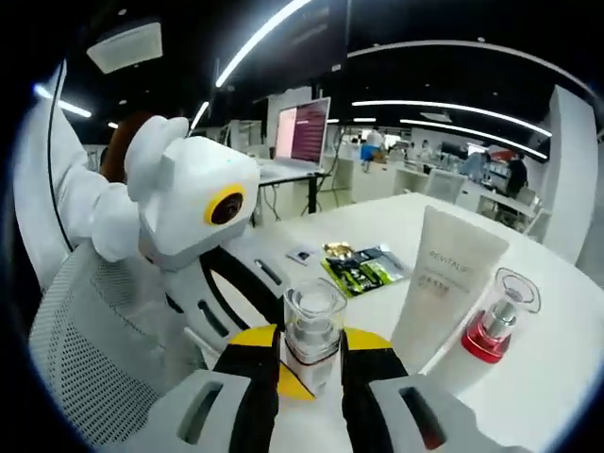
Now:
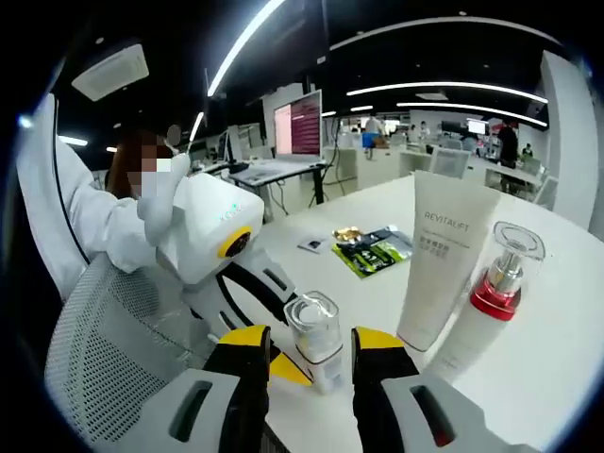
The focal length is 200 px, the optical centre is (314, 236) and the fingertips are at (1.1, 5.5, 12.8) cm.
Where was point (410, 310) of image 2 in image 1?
[397, 341]
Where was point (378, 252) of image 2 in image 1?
[368, 272]
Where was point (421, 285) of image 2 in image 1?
[414, 320]
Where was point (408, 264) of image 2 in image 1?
[399, 293]
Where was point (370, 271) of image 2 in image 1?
[357, 291]
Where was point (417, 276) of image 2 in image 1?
[412, 311]
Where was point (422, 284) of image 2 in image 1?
[415, 319]
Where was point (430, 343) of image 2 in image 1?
[415, 372]
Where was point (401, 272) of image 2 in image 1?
[389, 296]
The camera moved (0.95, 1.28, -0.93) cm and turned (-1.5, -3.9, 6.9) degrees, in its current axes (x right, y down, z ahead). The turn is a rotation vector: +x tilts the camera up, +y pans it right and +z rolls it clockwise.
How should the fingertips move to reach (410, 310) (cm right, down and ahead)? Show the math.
Same point in image 1: (397, 341)
Lens distortion: too large to triangulate
Estimated depth ≈ 15.2 cm
Right of the camera ≈ 8.4 cm
Down from the camera ≈ 6.4 cm
Offset = (right, down, depth) - fingertips = (8.4, 6.4, 15.2) - (1.1, 5.5, 12.8) = (7.3, 0.9, 2.4) cm
If I closed now, would that point be between the fingertips? no
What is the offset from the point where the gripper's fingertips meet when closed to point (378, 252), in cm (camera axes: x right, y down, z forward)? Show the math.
Same point in image 1: (368, 272)
Lens distortion: small
Corrected for the turn = (368, 272) rotated by (1.5, 3.9, -6.9) degrees = (386, 260)
Disparity in x = 386 - 378 = 8 px, too small to triangulate
Estimated depth ≈ 36.4 cm
Right of the camera ≈ 12.2 cm
Down from the camera ≈ 3.0 cm
Offset = (right, down, depth) - fingertips = (12.2, 3.0, 36.4) - (1.1, 5.5, 12.8) = (11.1, -2.5, 23.6) cm
If I closed now, would that point be between the fingertips? no
